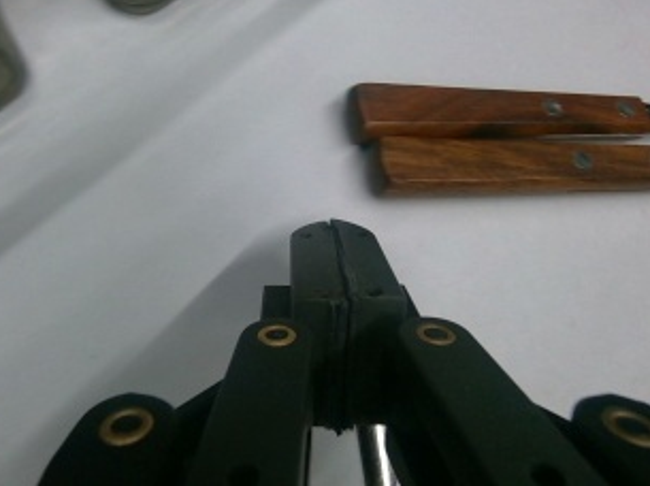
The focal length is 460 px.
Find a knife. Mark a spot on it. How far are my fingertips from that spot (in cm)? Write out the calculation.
Where the fingertips would meet: at (324, 260), depth ≈ 11.4 cm
Knife: at (425, 165), depth ≈ 12.1 cm
Ahead = object depth - fingertip depth = 12.1 - 11.4 = 0.7 cm
Right of the fingertips ≈ 2.7 cm
Down from the fingertips ≈ -2.4 cm
Distance = √(ahead² + right² + down²) = √(0.7² + 2.7² + (-2.4)²) = 3.7 cm
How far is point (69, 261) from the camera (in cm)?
10.6
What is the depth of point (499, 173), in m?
0.126
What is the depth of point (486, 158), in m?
0.126
